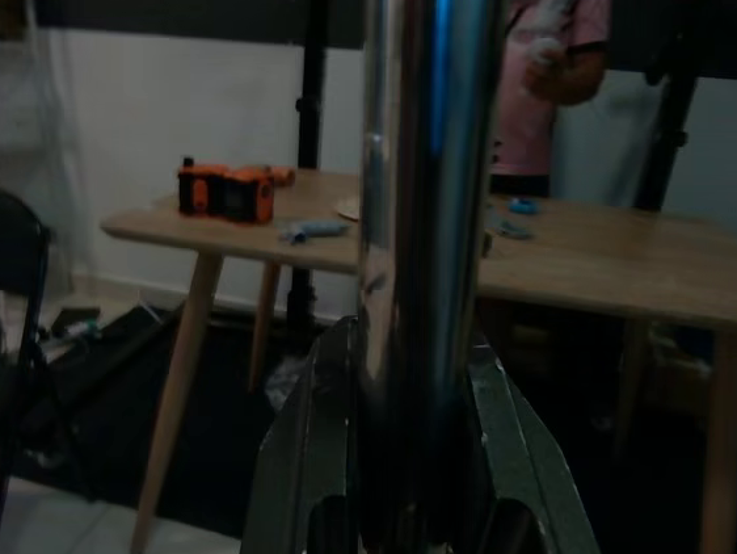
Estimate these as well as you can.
What is the distance between the camera and the point at column 535, row 25? Give it in mm. No need to be exact. Write numbers in words.
Answer: one thousand forty-seven millimetres
What is the distance between the camera and the point at column 539, row 9? Give it in mm. No need to be exact. Write numbers in words.
Answer: one thousand forty-two millimetres
What is the distance between the camera and the point at column 708, row 550? Give it in mm. No need to be exact. Write numbers in words.
Answer: seven hundred seventy-eight millimetres
